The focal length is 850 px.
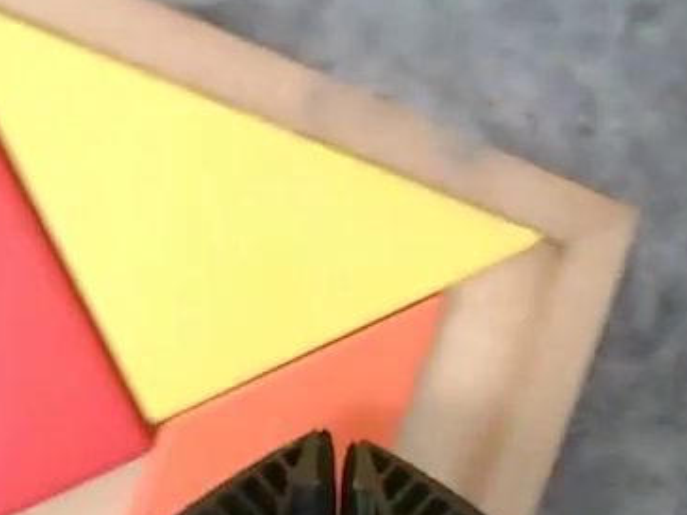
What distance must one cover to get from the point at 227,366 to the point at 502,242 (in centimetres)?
5.1

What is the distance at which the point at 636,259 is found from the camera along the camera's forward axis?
152mm

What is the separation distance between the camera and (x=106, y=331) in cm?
13.6

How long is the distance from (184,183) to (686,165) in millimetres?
89

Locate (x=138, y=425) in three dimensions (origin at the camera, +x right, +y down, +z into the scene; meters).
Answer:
(-0.033, 0.027, 0.137)

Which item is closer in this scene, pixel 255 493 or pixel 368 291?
pixel 255 493

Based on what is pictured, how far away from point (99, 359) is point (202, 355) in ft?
0.05

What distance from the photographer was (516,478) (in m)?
0.14

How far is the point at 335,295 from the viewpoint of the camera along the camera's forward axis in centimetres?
14.1

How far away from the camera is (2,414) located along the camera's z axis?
134 millimetres

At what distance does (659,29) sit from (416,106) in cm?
4.8

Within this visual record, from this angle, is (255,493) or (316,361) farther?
(316,361)

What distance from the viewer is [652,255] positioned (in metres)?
0.15

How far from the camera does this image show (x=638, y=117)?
0.503 ft

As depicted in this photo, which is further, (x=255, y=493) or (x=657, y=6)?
(x=657, y=6)

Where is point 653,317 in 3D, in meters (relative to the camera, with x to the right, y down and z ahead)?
(0.057, 0.011, 0.152)

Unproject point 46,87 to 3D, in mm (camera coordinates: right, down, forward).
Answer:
(-45, -26, 136)

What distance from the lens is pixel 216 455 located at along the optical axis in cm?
13.9

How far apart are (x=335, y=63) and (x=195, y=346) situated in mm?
53

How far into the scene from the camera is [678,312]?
0.502 ft

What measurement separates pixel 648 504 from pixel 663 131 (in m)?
0.07
